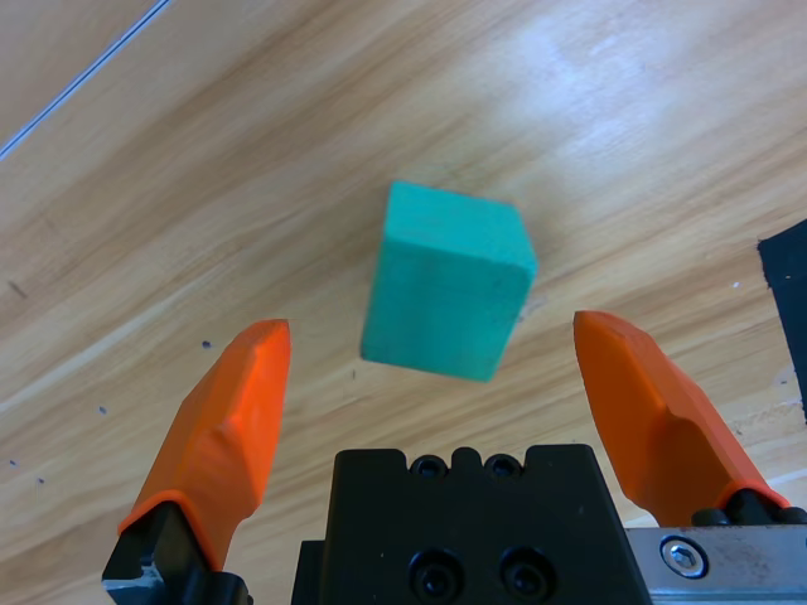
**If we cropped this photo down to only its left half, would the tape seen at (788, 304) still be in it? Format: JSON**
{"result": "no"}

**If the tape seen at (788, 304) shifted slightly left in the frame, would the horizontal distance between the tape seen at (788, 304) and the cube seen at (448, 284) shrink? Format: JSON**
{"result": "yes"}

